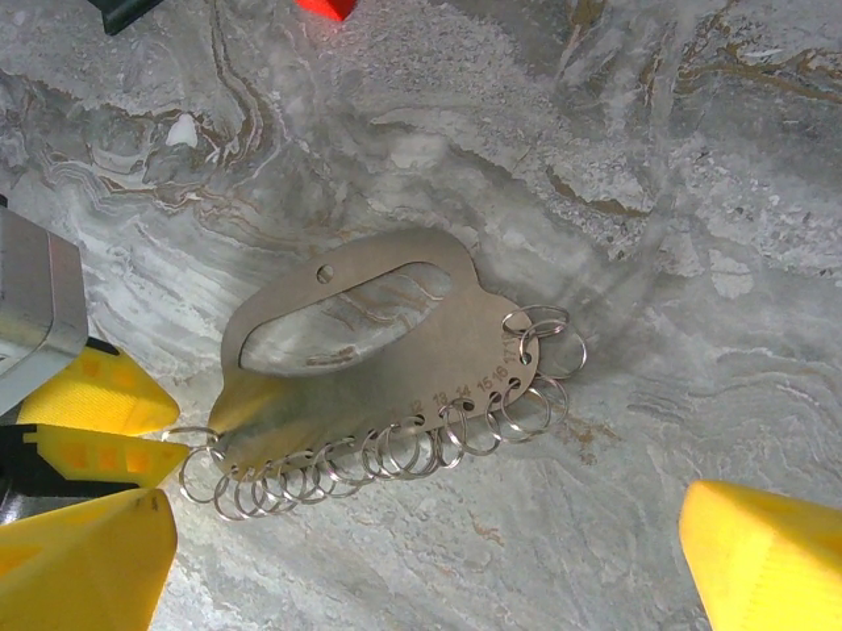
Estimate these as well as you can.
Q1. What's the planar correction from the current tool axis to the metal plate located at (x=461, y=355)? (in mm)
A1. 14 mm right / 24 mm down

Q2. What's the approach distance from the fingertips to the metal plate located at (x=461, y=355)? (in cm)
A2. 9.9 cm

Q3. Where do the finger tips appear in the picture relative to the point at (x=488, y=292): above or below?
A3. below

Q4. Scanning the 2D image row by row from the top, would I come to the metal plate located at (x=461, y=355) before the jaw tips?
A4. yes

